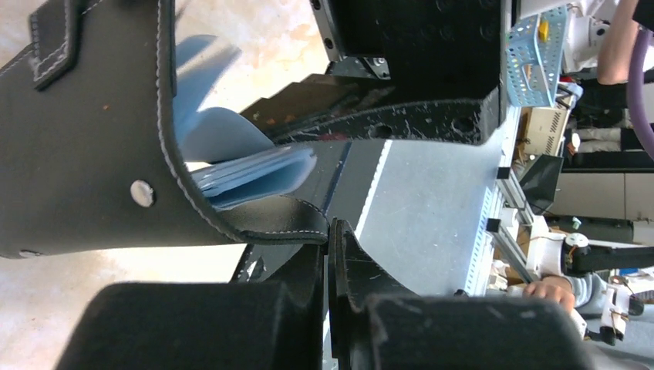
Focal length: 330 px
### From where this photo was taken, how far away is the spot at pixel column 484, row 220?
67.8 centimeters

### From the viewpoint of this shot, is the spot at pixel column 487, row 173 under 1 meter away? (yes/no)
yes

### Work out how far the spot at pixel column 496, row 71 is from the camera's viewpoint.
11.8 centimeters

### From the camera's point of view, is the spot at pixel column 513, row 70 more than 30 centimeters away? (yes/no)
yes

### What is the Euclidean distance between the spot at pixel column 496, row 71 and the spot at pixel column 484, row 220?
62.5 centimeters

